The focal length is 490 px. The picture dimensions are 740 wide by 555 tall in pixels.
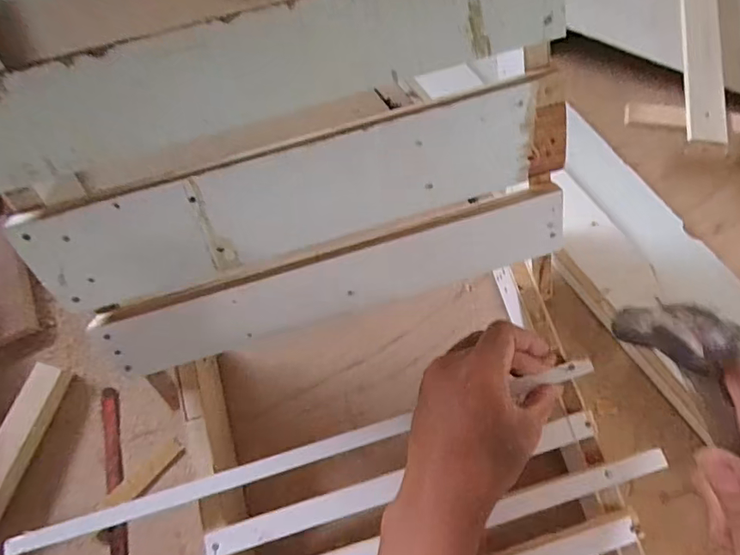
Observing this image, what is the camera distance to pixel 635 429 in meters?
0.40

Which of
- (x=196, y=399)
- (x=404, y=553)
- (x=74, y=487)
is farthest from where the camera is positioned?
(x=74, y=487)

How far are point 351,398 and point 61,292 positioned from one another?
23.2 cm

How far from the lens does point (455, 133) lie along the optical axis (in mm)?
294

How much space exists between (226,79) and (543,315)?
40.7cm

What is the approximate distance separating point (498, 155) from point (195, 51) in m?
0.35

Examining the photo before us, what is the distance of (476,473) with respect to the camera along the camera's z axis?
0.28 meters

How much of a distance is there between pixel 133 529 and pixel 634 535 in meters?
0.38

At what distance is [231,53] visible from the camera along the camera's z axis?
0.53 metres

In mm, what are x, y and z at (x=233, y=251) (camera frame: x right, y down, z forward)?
(-85, -16, 312)

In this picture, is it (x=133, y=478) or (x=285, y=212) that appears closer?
(x=285, y=212)

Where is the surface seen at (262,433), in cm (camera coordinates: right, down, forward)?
(-8.9, 13.0, 41.2)

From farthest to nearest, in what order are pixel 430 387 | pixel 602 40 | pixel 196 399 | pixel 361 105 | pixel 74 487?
1. pixel 361 105
2. pixel 602 40
3. pixel 74 487
4. pixel 196 399
5. pixel 430 387

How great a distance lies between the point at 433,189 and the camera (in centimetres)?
31.5

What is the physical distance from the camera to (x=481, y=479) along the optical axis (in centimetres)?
28.6

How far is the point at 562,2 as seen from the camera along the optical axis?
1.559ft

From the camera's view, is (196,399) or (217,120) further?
(217,120)

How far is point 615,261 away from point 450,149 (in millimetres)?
208

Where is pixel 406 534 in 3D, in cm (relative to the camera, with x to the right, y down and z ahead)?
(2.2, 15.1, 28.6)

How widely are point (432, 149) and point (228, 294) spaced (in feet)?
0.69

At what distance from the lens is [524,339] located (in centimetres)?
33.1

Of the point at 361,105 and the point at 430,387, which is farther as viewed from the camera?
the point at 361,105

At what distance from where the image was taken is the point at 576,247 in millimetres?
414
